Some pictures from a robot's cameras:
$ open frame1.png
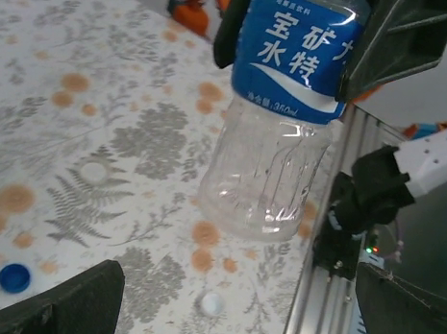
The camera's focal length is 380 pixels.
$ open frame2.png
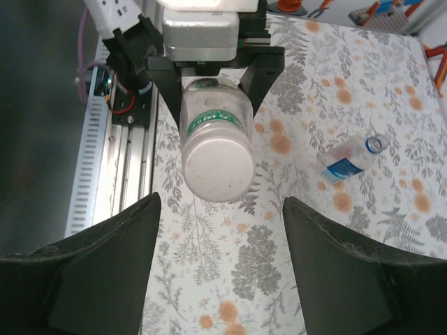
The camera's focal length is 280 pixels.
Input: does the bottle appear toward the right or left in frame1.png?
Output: right
